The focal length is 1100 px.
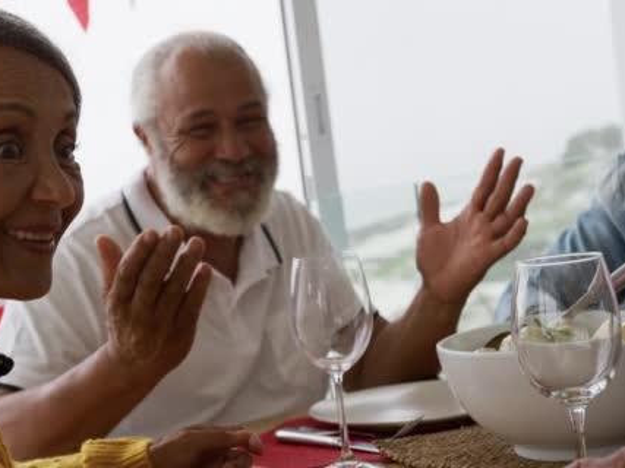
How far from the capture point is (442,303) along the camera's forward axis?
6.19 feet

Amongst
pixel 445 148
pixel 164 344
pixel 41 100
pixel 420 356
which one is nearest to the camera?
pixel 41 100

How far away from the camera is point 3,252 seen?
115cm

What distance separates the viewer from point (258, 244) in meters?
2.12

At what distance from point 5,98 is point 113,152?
2.10 m

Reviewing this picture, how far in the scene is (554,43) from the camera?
3759 millimetres

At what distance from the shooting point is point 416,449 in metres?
1.24

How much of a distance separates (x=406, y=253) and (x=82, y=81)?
126 cm

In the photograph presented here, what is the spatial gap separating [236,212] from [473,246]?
0.51 meters

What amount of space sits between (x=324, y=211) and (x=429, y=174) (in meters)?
0.50

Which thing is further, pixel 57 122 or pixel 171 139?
pixel 171 139

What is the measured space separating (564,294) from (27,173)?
0.56m

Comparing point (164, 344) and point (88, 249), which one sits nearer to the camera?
point (164, 344)

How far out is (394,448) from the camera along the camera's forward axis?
49.6 inches

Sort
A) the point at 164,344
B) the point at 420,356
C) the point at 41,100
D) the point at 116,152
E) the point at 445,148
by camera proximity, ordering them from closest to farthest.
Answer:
the point at 41,100 → the point at 164,344 → the point at 420,356 → the point at 116,152 → the point at 445,148

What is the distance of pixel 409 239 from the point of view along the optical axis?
3675mm

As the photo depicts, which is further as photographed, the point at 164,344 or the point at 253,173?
the point at 253,173

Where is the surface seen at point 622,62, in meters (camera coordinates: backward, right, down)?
(-3.82, 1.06, -0.59)

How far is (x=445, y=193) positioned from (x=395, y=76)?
484mm

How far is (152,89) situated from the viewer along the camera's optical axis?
2.17 m

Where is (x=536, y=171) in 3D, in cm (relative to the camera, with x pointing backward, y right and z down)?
(-375, 75, -21)

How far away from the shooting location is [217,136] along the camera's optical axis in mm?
2136

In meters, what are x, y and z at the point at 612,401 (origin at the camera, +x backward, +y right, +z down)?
(-1.13, 0.30, 0.17)
